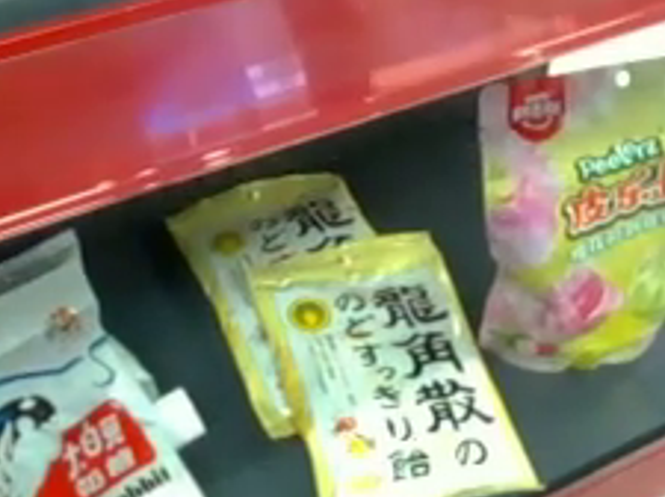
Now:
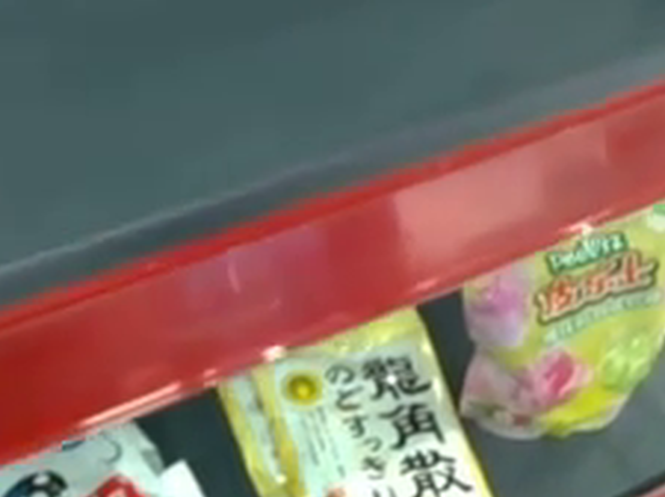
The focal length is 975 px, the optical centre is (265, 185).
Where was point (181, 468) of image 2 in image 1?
[179, 396]
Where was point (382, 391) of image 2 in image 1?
[396, 320]
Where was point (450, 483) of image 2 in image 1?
[470, 414]
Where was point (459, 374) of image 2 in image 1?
[478, 302]
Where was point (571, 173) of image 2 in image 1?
out of view
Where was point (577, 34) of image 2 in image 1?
out of view
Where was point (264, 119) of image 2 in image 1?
out of view
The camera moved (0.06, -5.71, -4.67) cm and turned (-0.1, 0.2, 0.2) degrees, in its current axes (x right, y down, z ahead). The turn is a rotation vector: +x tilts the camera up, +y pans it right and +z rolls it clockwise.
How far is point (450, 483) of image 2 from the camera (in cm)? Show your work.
Match in image 1: (470, 414)
Lens distortion: small
Without the rotation = (470, 414) rotated by (0.1, -0.2, -0.2) degrees = (467, 411)
Parallax in y = 411 - 483 = -72 px
Pixels from centre = 411 - 185 = 226 px
Depth = (focal length * move down - pixels from centre * move ahead) / parallax = (975 * (-5.71) - 226 * (-4.67)) / (-72) = (-5567.25 - (-1055.42)) / (-72) = -4511.83 / (-72) = 62.7 cm
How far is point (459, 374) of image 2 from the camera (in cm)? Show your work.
Match in image 1: (478, 302)
Lens distortion: small
Without the rotation = (478, 302) rotated by (0.1, -0.2, -0.2) degrees = (475, 299)
Parallax in y = 299 - 374 = -75 px
Pixels from centre = 299 - 185 = 114 px
Depth = (focal length * move down - pixels from centre * move ahead) / parallax = (975 * (-5.71) - 114 * (-4.67)) / (-75) = (-5567.25 - (-532.38)) / (-75) = -5034.87 / (-75) = 67.1 cm
